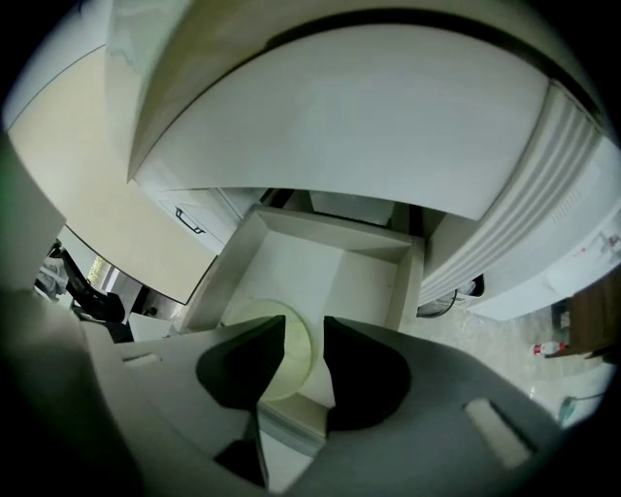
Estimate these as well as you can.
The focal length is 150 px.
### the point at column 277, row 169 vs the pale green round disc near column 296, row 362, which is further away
pale green round disc near column 296, row 362

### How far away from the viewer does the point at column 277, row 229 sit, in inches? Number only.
10.2

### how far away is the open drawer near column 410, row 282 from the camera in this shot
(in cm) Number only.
13.1

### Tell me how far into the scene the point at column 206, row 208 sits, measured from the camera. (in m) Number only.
0.261

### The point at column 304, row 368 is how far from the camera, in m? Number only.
0.163

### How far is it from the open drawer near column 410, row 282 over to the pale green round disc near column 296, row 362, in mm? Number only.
175

